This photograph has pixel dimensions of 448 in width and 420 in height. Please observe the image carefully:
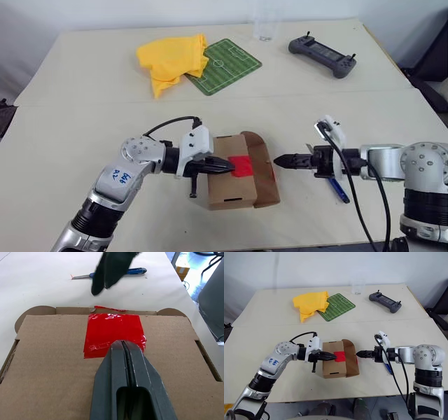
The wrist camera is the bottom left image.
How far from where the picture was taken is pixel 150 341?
0.375 feet

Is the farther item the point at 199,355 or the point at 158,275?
the point at 158,275

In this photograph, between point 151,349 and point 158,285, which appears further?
point 158,285

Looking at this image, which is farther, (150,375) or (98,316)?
(98,316)

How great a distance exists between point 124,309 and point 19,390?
19.2 centimetres

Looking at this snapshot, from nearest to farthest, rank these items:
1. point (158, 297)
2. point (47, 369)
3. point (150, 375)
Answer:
point (150, 375)
point (47, 369)
point (158, 297)

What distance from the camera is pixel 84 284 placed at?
0.29m

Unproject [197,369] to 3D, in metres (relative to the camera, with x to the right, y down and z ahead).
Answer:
(0.063, 0.024, 0.100)

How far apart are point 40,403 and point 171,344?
0.10 meters

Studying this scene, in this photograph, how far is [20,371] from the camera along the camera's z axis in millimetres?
92

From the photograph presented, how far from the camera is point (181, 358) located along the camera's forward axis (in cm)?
10.5

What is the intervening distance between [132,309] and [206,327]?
0.12m

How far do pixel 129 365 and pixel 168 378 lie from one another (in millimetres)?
45

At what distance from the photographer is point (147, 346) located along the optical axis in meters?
0.11

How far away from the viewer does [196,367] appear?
10.0cm

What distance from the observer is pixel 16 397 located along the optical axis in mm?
82

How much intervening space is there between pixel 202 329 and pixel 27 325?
0.24 meters

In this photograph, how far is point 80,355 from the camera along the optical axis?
0.10m

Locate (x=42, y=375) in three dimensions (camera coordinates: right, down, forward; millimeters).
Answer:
(-46, 26, 91)

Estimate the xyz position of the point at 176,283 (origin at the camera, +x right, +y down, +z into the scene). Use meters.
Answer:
(0.143, -0.117, 0.301)

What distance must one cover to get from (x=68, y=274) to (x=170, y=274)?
0.786 ft

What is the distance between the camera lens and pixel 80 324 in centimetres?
11.7

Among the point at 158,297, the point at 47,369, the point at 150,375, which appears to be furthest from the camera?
the point at 158,297
